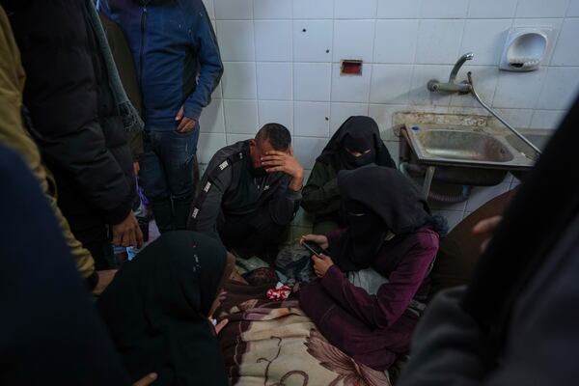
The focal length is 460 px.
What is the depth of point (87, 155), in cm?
138.6
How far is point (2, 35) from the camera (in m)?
1.152
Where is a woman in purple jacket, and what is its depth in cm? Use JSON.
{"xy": [372, 267], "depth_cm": 187.5}
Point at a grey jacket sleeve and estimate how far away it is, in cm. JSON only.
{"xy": [209, 201], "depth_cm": 217.5}
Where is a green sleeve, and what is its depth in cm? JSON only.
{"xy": [321, 190], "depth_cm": 251.7}
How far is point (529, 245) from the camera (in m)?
0.744
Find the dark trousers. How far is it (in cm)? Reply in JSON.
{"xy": [169, 176], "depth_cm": 258.2}
